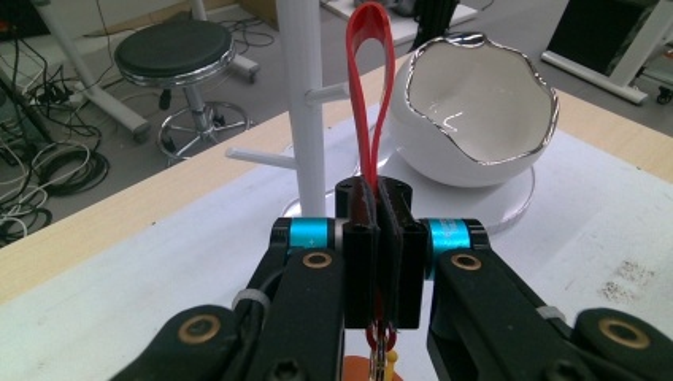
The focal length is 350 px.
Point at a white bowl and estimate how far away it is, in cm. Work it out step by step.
Location: (470, 121)
Edge pixels: (439, 180), (502, 46)
Size in the image = sqrt((502 - 439)**2 + (180 - 46)**2) = 148 px
Actual size ~ 13.1 cm
Distance = focal length * actual size / size in the image = 350 * 13.1 / 148 = 31.0 cm
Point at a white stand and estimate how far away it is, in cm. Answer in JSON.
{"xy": [651, 38], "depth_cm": 141.3}
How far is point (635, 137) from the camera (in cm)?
40.5
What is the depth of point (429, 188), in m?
0.309
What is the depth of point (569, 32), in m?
1.662
